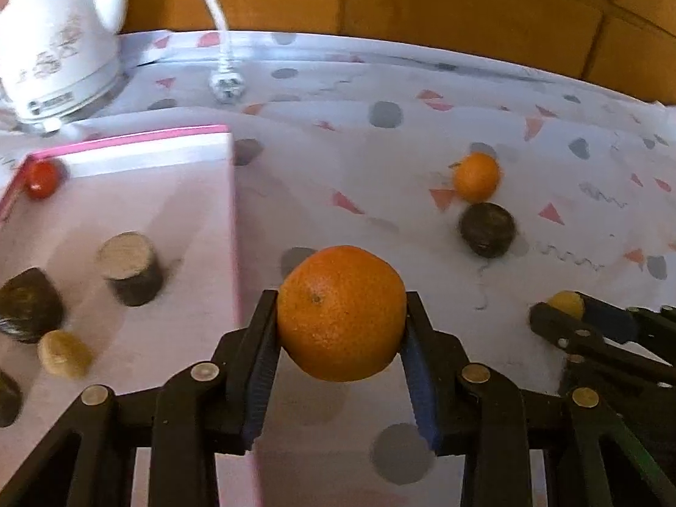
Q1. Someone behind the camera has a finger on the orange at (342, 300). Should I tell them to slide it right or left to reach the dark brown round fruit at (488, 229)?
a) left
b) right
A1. b)

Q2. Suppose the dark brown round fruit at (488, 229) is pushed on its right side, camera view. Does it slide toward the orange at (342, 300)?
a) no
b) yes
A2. b)

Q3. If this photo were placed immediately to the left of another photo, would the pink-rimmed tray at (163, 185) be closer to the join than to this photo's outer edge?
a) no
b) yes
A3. a)

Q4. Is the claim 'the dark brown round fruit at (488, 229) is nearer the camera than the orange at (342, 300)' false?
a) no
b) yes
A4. b)

